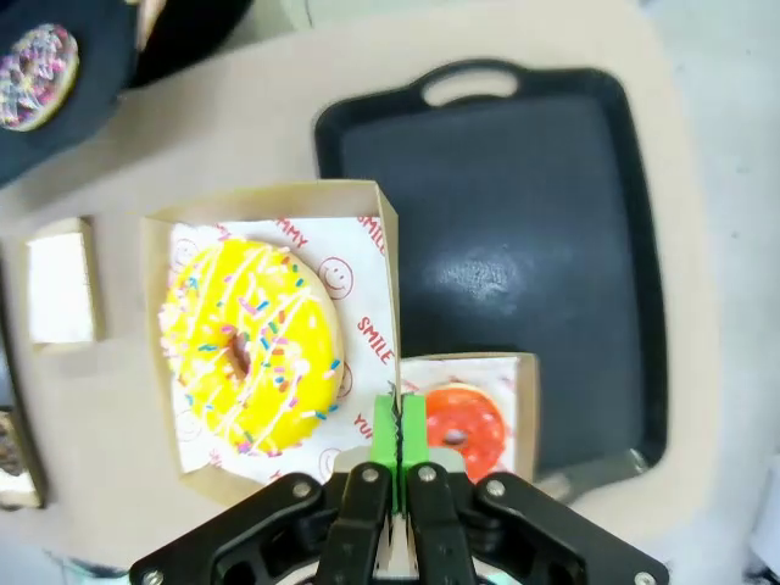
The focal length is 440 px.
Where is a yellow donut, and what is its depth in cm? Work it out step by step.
Position in the image: (248, 317)
Opposite edges: (208, 249), (302, 438)
Span in the image = sqrt((302 - 208)^2 + (438 - 249)^2) = 211 px
Actual span ≈ 8.8 cm
Depth = focal length * actual span / span in the image = 440 * 8.8 / 211 = 18.4 cm
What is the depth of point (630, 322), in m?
0.371
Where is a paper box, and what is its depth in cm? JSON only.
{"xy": [358, 200], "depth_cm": 15.9}
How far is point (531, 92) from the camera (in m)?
0.358
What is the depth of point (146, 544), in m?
0.449
